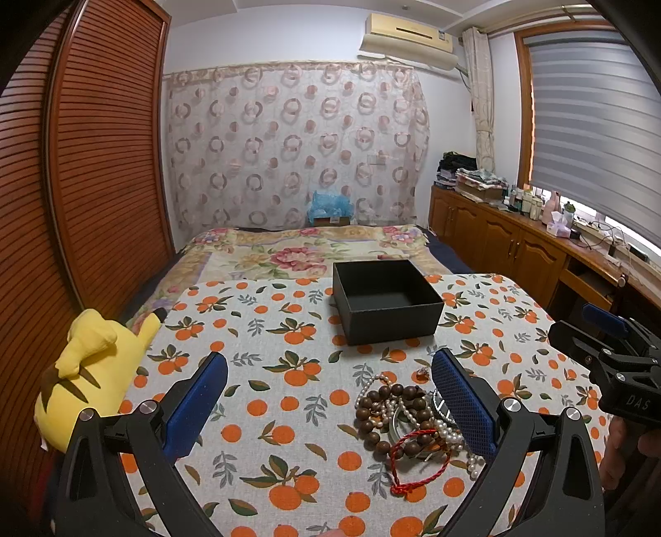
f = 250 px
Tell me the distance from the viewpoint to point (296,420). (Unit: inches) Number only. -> 8.9
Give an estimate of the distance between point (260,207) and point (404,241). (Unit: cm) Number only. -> 129.3
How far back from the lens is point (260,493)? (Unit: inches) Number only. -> 6.0
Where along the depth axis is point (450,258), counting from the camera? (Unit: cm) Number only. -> 126.5
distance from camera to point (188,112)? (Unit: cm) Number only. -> 154.9
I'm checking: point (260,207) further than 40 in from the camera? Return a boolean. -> True
